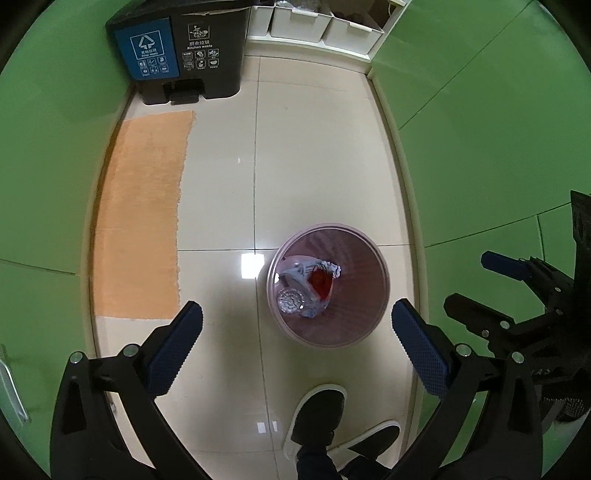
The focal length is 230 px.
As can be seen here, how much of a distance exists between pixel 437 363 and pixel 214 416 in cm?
61.6

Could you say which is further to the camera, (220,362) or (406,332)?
(220,362)

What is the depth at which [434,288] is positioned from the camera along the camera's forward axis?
528 mm

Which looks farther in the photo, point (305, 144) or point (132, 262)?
point (305, 144)

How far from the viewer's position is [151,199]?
0.507 metres

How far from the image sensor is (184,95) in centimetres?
55.9

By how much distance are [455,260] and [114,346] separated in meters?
0.906

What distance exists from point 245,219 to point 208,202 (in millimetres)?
106

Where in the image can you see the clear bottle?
(292, 301)

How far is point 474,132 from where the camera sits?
1.166 ft

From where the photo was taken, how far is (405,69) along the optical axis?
528 mm

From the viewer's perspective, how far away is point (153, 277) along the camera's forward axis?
47.5cm

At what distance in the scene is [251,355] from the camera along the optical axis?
490 millimetres

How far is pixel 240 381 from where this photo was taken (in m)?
0.470

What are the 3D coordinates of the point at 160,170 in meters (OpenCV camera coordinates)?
(-0.369, -0.189, 0.527)

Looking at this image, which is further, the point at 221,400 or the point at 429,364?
the point at 221,400

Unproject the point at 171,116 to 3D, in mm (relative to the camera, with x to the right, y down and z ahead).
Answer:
(-389, -386, 562)

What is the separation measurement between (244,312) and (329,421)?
0.370 metres
